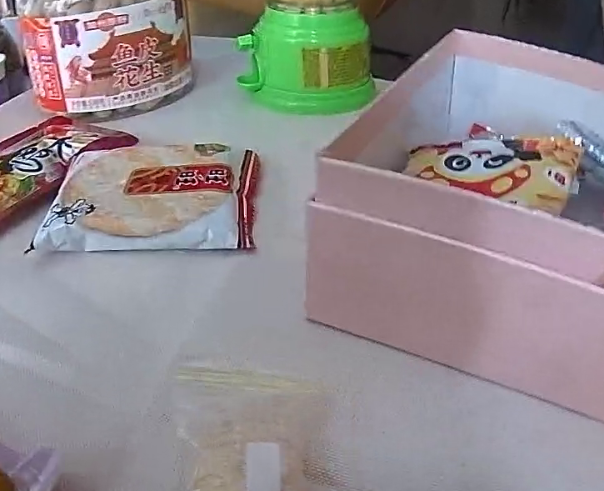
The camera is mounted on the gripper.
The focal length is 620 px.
is the spot at pixel (264, 319) further away than 17 cm from cam
(yes/no)

Yes

From the green candy dispenser seen at (307, 8), how far is the open pink box seen at (566, 308)? In centimeters, please. Just the number.

27.2

Based on this photo, what's the distance between the spot at pixel (365, 468) and the rice cracker packet seen at (149, 200)? In centimeters, please. Just the number.

15.8

distance camera the open pink box seen at (566, 308)
In centimeters, please. Just the number.

17.9

From where this photo was taken, how far away is the rice cracker packet seen at (149, 200)? In centimeters, please. Just the number.

27.6

